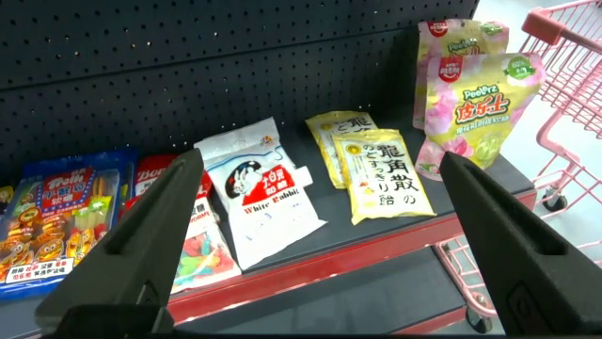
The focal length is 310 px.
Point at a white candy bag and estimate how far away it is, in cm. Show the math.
Position in the image: (249, 166)
Edges: (227, 132), (284, 247)
Size in the image = sqrt((284 - 227)**2 + (247 - 132)**2) = 128 px
Real size ~ 20.7 cm
Depth = focal length * real size / size in the image = 310 * 20.7 / 128 = 50.1 cm
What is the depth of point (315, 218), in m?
0.462
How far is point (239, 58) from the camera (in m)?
0.502
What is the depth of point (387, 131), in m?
0.579
